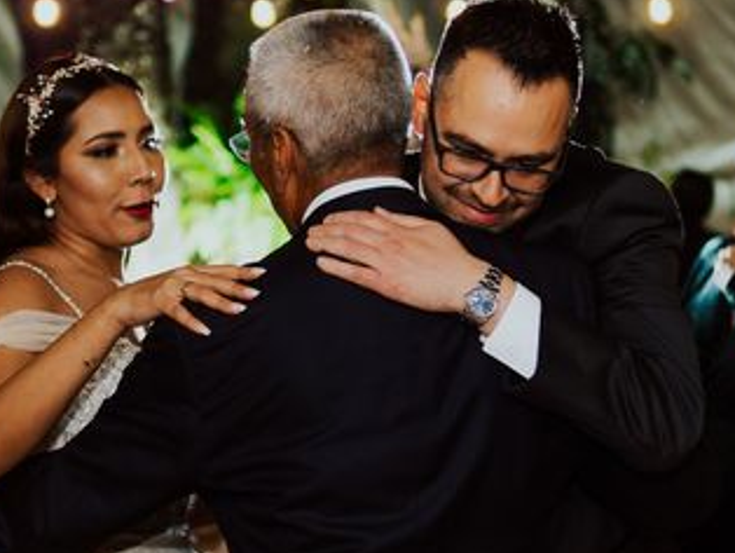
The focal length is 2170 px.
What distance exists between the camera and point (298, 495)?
2.49 metres

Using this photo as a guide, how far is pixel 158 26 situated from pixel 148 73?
0.20 metres

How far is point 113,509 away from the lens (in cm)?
259

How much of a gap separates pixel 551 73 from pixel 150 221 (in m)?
0.99

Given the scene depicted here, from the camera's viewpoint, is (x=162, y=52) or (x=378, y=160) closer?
(x=378, y=160)

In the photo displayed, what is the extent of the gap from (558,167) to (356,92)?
0.86ft

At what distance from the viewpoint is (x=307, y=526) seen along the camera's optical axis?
98.3 inches

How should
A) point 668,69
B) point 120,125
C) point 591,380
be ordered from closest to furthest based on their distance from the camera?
1. point 591,380
2. point 120,125
3. point 668,69

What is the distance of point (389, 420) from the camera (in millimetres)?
2470

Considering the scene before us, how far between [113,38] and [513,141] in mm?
6502

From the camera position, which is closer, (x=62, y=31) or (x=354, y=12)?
(x=354, y=12)

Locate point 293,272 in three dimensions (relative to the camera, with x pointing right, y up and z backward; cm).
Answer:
(-8, 0, -249)

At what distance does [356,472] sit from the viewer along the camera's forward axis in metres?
2.47

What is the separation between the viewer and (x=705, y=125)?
36.5 ft

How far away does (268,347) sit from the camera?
2.47 m

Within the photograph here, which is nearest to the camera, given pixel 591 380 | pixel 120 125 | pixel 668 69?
pixel 591 380

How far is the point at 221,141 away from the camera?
29.2 feet

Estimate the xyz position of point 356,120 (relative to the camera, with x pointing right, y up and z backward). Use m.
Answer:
(-0.01, 0.18, -2.54)

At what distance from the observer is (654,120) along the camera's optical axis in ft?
36.3

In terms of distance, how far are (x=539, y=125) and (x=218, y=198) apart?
5.57m

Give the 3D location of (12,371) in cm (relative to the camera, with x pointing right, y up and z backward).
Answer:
(-50, -13, -306)

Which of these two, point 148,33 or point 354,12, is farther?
point 148,33

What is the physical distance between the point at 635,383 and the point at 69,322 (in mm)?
1005
